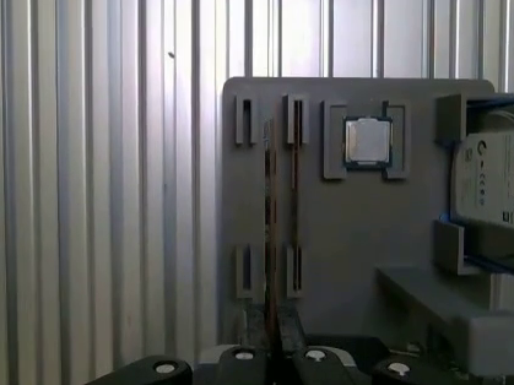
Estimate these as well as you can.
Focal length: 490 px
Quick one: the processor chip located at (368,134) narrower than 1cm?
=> no
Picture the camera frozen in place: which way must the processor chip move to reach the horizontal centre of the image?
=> left
